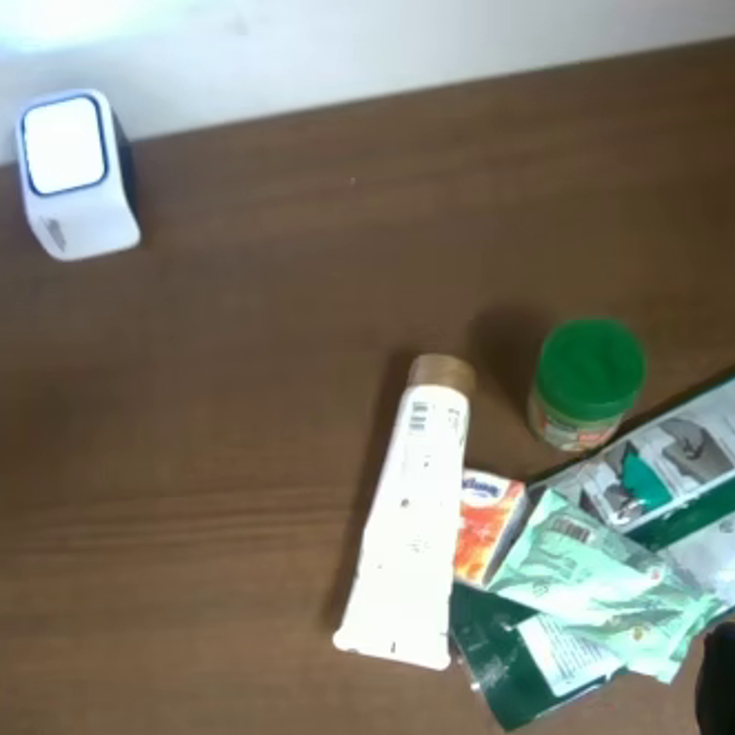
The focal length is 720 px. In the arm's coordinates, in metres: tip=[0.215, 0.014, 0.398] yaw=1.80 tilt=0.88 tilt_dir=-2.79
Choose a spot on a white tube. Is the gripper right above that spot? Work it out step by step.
White tube: pixel (398, 609)
Where the gripper would land: (417, 725)
Offset right in the image ≈ -0.008 m
Offset up in the image ≈ 0.069 m
Image right, in the arm's axes = (cos(yaw), sin(yaw)) = (cos(1.80), sin(1.80)) = (-0.227, 0.974)
Image up, in the arm's axes = (-sin(yaw), cos(yaw)) = (-0.974, -0.227)
Move = offset right * image right + offset up * image up = -0.008 * (-0.227, 0.974) + 0.069 * (-0.974, -0.227) = (-0.065, -0.023) m
New position = tip + move = (0.215, 0.014) + (-0.065, -0.023) = (0.150, -0.009) m
Length of the move = sqrt((-0.065)^2 + (-0.023)^2) = 0.069 m
Lined up (within 0.02 m)? 0.069 >= 0.02, so no
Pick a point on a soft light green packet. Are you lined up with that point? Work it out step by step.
Soft light green packet: pixel (580, 574)
Where the gripper would land: (417, 725)
Offset right in the image ≈ 0.107 m
Offset up in the image ≈ 0.086 m
Image right, in the arm's axes = (cos(yaw), sin(yaw)) = (cos(1.80), sin(1.80)) = (-0.227, 0.974)
Image up, in the arm's axes = (-sin(yaw), cos(yaw)) = (-0.974, -0.227)
Move = offset right * image right + offset up * image up = 0.107 * (-0.227, 0.974) + 0.086 * (-0.974, -0.227) = (-0.108, 0.085) m
New position = tip + move = (0.215, 0.014) + (-0.108, 0.085) = (0.107, 0.099) m
Length of the move = sqrt((-0.108)^2 + 0.085^2) = 0.137 m
Lined up (within 0.02 m)? 0.137 >= 0.02, so no
